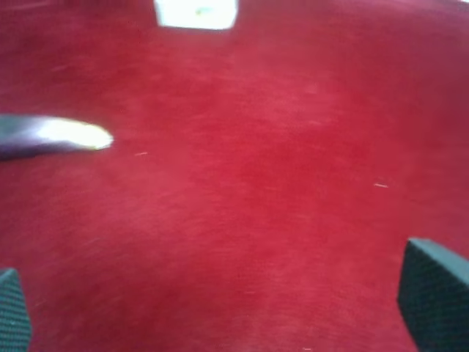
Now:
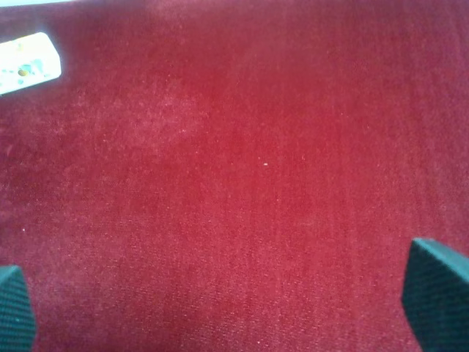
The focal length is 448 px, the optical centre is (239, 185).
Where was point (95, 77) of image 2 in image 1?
[254, 42]
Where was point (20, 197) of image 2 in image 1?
[150, 124]
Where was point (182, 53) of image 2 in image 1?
[344, 47]
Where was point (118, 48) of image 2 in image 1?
[286, 22]
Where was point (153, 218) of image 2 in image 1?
[254, 191]
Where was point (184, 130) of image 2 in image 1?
[316, 122]
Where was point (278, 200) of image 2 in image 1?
[380, 226]
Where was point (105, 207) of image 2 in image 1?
[216, 163]
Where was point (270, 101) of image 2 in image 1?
[413, 126]
